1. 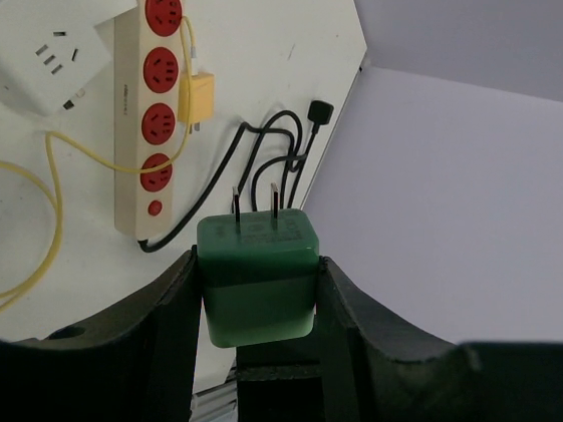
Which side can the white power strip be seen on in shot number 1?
left
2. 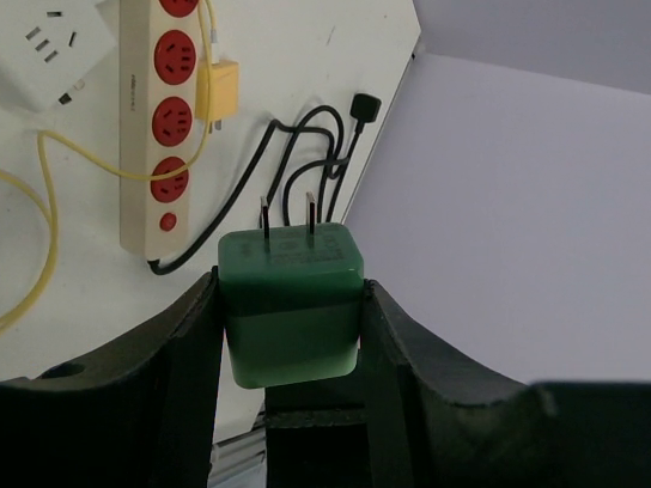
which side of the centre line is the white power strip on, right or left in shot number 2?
left
